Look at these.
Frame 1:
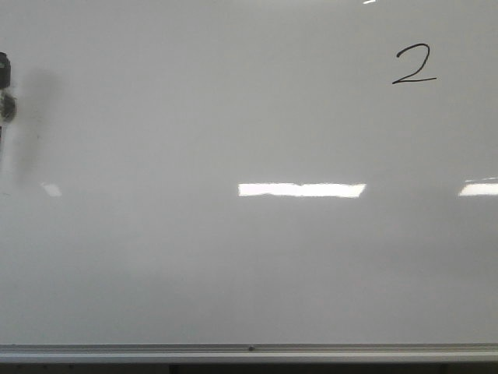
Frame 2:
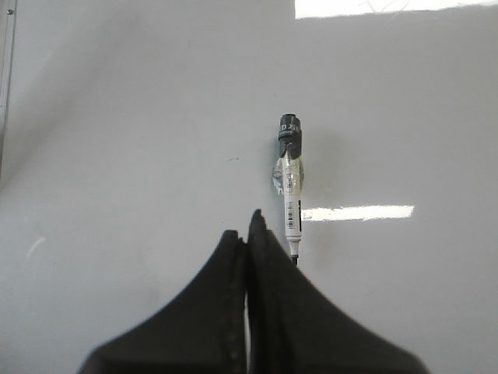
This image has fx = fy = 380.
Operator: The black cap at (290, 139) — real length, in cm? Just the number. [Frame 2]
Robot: 3.5
